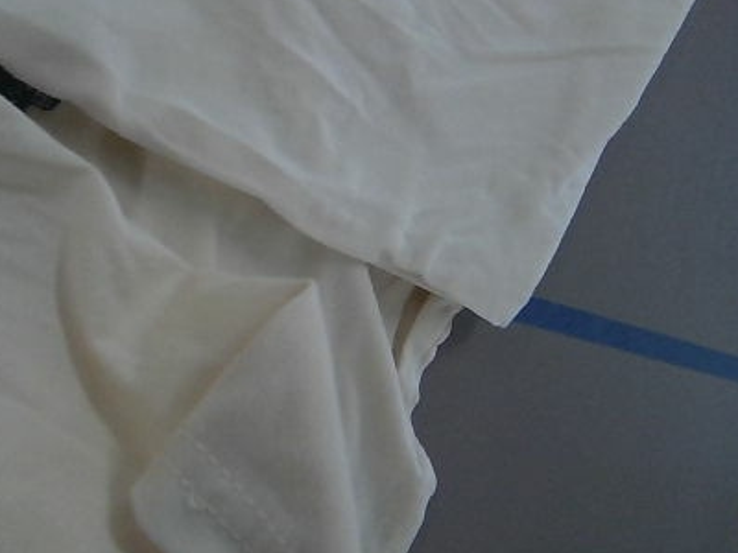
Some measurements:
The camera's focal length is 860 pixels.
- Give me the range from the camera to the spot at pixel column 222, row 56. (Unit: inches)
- 8.7 inches
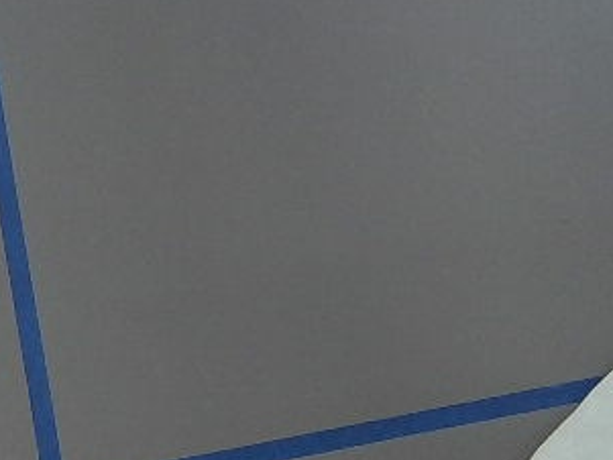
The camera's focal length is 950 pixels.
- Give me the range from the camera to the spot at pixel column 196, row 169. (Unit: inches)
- 17.8 inches
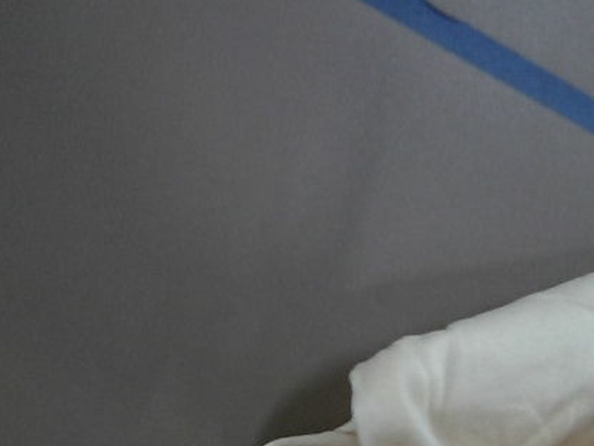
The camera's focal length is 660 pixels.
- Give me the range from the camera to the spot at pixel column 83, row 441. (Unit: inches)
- 6.5 inches
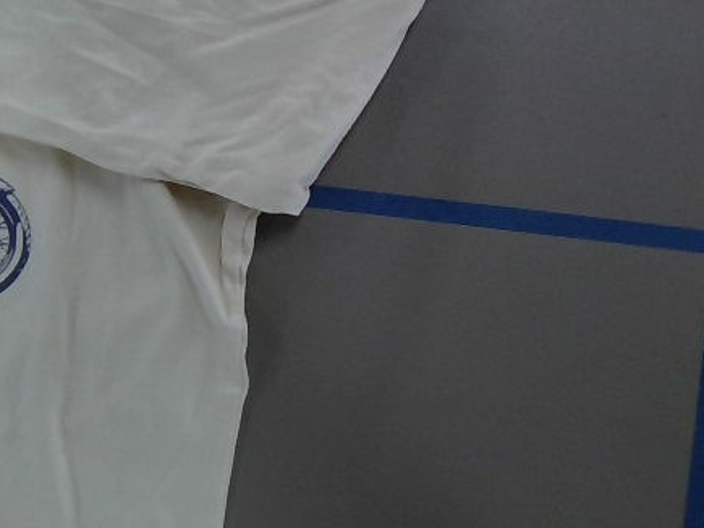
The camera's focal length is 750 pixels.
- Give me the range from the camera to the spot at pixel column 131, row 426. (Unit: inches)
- 12.8 inches
